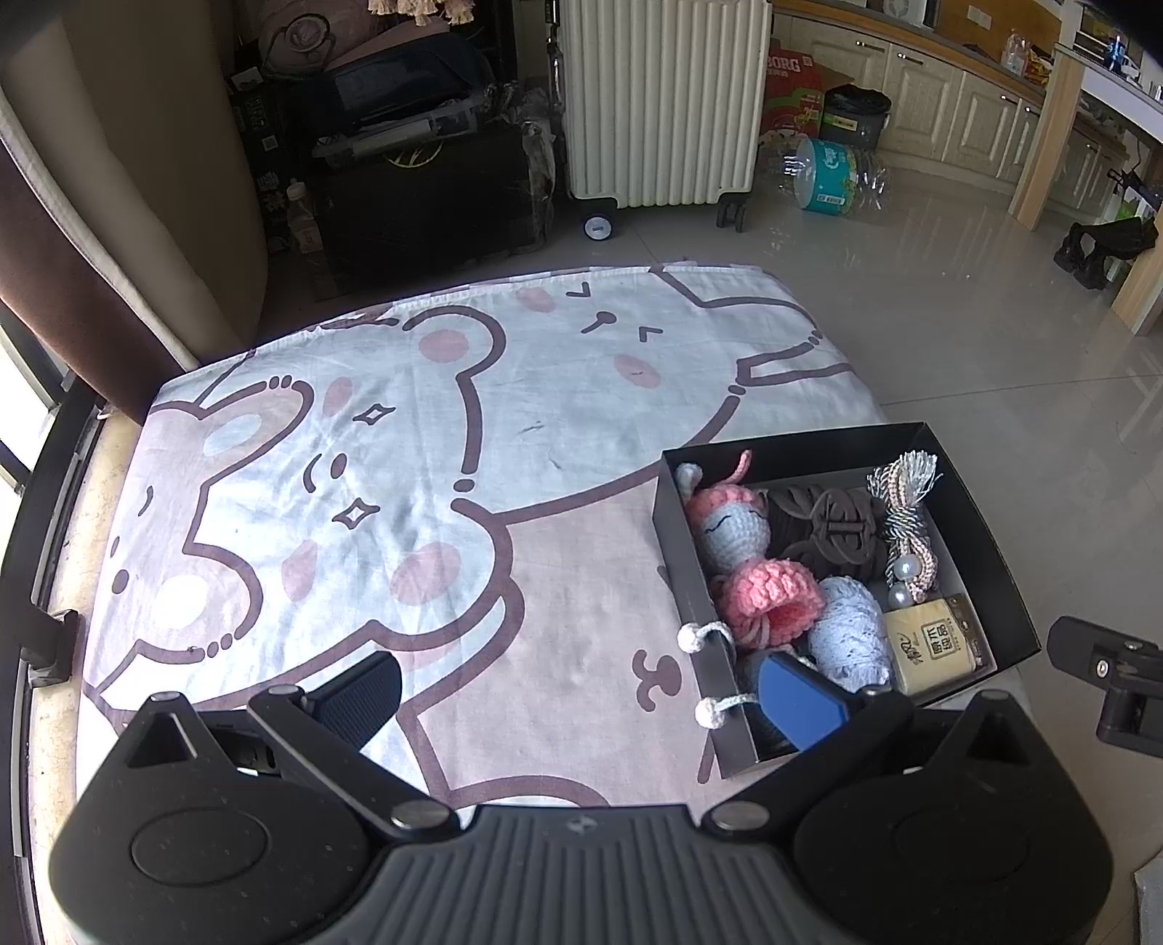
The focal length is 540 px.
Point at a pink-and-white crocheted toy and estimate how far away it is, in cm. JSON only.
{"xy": [769, 602], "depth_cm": 25.3}
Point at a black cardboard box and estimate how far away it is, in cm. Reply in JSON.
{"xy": [971, 565], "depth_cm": 28.4}
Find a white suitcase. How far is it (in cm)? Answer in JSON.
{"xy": [660, 83], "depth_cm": 64.1}
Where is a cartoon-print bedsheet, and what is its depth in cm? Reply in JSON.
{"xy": [429, 477], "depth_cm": 38.0}
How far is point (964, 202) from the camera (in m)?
1.133
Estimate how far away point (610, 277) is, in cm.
49.4
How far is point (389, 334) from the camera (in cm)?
46.7
